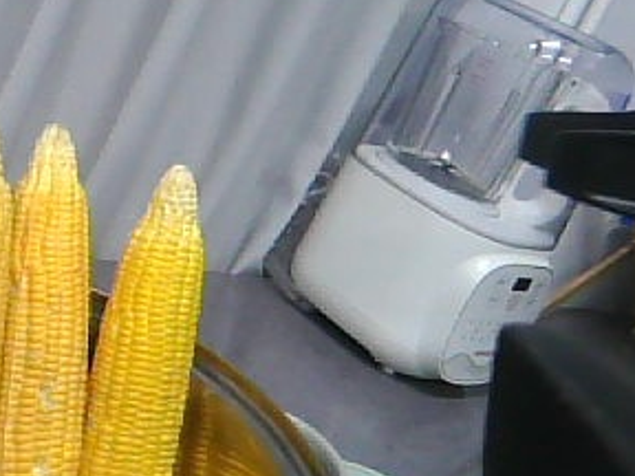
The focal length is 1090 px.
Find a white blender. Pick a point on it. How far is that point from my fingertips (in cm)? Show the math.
Where the fingertips would meet: pixel (215, 409), depth ≈ 12.0 cm
White blender: pixel (426, 245), depth ≈ 99.8 cm
Ahead = object depth - fingertip depth = 99.8 - 12.0 = 87.8 cm
Right of the fingertips ≈ 19.5 cm
Down from the fingertips ≈ 7.0 cm
Straight-line distance = √(ahead² + right² + down²) = √(87.8² + 19.5² + 7.0²) = 90.2 cm
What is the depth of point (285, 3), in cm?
98.3
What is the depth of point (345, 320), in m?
1.04
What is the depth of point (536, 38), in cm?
103.0
